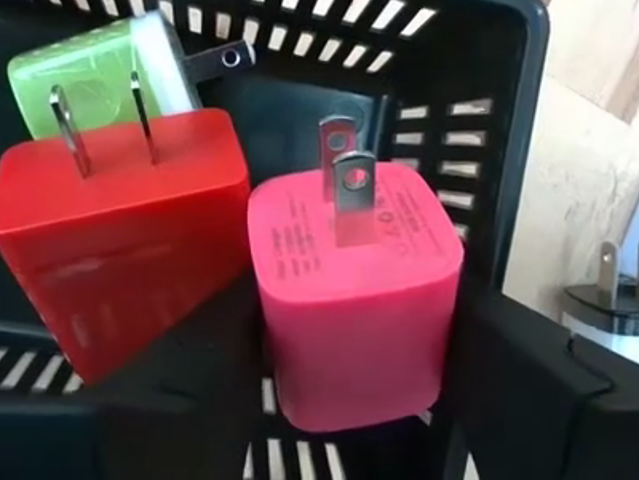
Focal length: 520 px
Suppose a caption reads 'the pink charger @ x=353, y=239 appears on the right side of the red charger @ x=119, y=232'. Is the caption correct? yes
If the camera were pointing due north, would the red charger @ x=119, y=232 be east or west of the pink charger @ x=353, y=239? west
